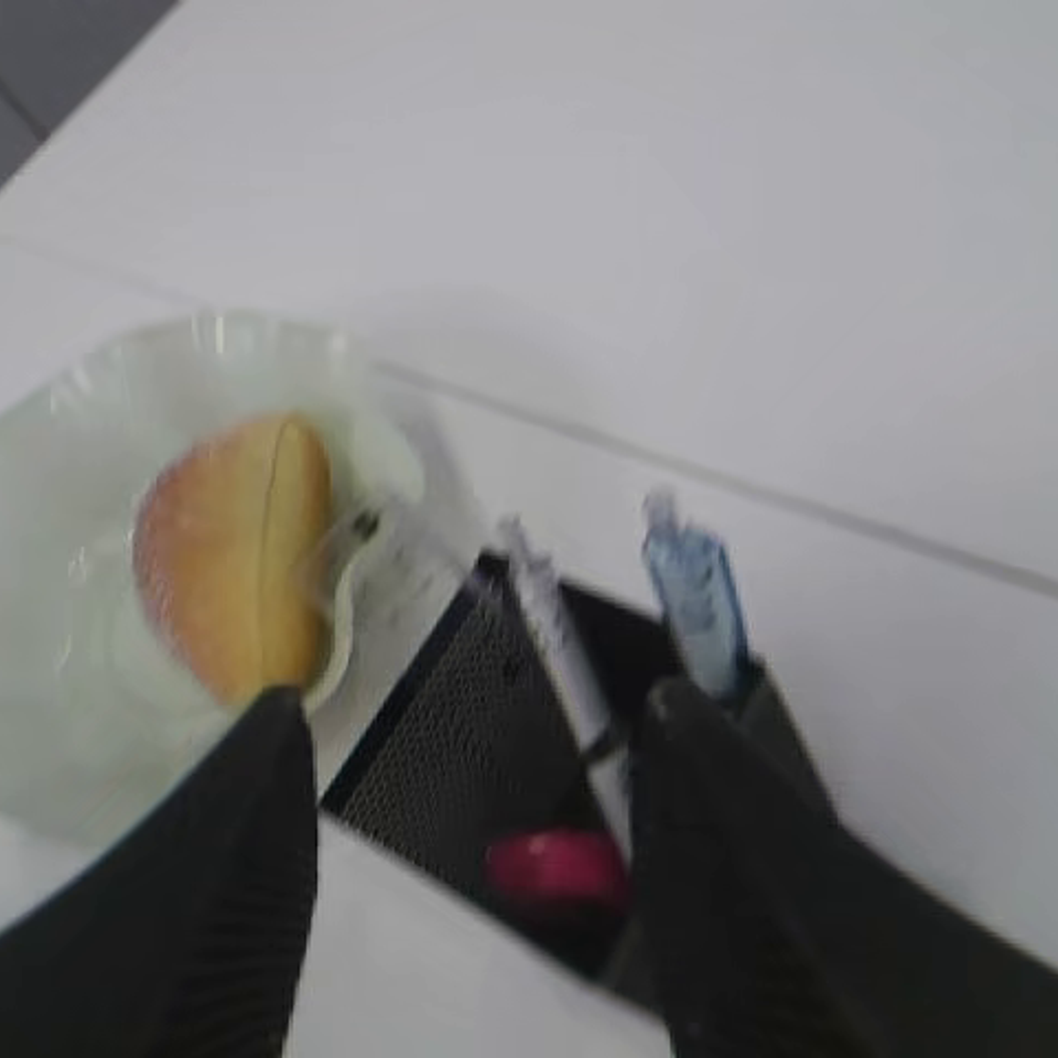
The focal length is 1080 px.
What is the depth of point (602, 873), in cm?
26.7
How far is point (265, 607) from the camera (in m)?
0.348
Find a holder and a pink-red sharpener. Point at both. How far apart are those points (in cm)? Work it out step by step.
Holder: at (497, 750), depth ~ 27.6 cm
Pink-red sharpener: at (560, 865), depth ~ 26.8 cm
Offset in the image plane ~ 3.1 cm
Depth offset = 27.6 - 26.8 = 0.8 cm
Distance = sqrt(offset in the image plane**2 + depth offset**2) = sqrt(3.1**2 + 0.8**2) = 3.2 cm
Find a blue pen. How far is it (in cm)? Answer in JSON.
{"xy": [693, 591], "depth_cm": 19.0}
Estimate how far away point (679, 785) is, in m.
0.097
